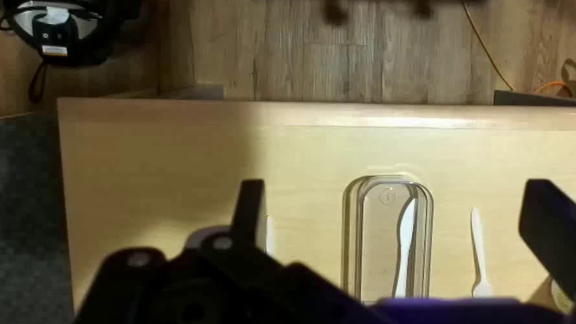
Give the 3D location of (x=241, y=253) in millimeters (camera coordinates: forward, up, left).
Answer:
(113, -22, 11)

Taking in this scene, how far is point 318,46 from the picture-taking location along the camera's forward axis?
1.270 metres

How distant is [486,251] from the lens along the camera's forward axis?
58.5 centimetres

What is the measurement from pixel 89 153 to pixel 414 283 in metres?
0.423

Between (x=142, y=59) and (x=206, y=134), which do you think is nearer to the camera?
(x=206, y=134)

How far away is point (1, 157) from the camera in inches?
34.84

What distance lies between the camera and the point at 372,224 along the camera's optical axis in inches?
22.64

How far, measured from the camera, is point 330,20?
125.6 centimetres

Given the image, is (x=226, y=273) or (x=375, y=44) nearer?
(x=226, y=273)

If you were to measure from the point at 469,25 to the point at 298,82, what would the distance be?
48.7 centimetres

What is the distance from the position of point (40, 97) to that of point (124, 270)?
1395 mm

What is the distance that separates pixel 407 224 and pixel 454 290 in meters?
0.113

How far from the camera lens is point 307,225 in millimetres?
579

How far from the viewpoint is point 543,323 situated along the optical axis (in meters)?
0.090

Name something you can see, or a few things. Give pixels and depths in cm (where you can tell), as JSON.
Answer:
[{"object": "clear container", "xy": [379, 242]}, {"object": "counter", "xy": [306, 158], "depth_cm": 56.3}, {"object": "knife", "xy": [405, 242], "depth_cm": 57.5}]

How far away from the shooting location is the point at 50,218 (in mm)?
904

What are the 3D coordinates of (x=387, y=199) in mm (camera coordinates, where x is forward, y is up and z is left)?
(568, -46, -120)
